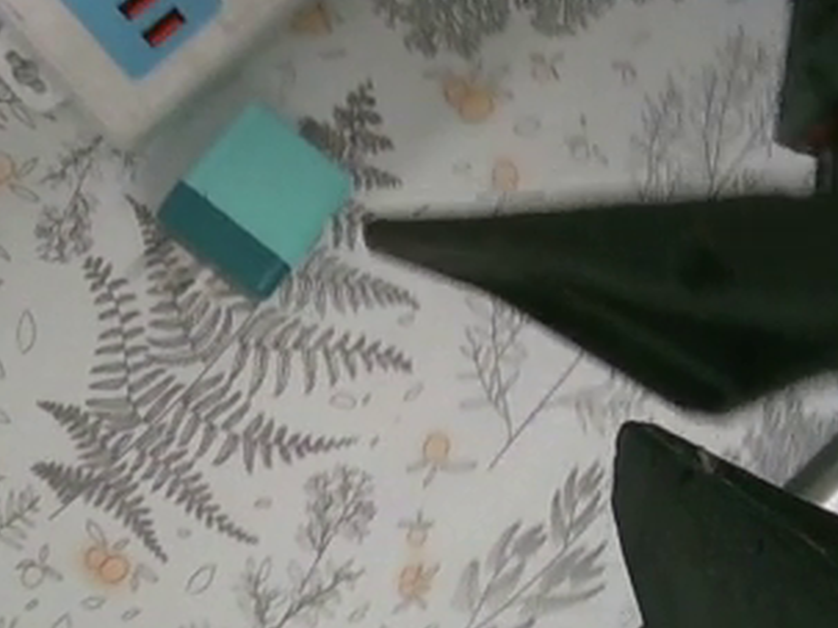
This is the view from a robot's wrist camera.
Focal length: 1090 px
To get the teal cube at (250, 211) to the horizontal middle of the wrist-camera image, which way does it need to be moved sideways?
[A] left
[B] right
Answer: B
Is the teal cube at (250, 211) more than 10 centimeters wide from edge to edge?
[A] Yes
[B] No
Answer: B
